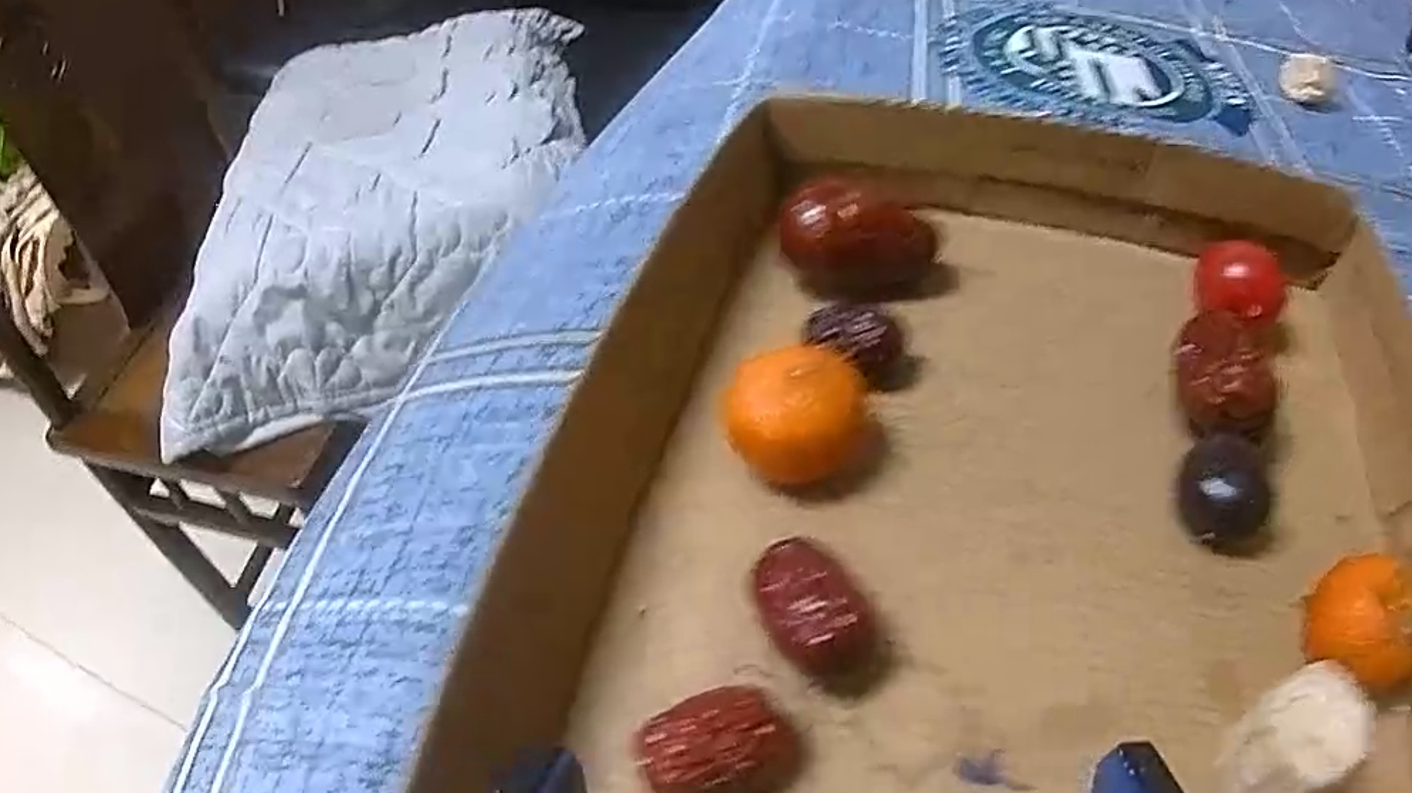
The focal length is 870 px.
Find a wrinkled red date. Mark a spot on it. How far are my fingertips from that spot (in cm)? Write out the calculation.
Where the fingertips would meet: pixel (832, 752), depth ~ 13.1 cm
Wrinkled red date: pixel (718, 748), depth ~ 15.0 cm
Ahead = object depth - fingertip depth = 15.0 - 13.1 = 1.9 cm
Right of the fingertips ~ -2.0 cm
Down from the fingertips ~ 0.5 cm
Distance = sqrt(ahead**2 + right**2 + down**2) = sqrt(1.9**2 + (-2.0)**2 + 0.5**2) = 2.8 cm
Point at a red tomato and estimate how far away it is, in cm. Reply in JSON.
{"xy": [1239, 280], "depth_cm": 22.2}
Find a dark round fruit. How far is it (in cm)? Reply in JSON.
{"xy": [1222, 473], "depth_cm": 18.5}
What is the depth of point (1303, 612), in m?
0.184
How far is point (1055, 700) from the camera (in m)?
0.171
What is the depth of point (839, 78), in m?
0.322
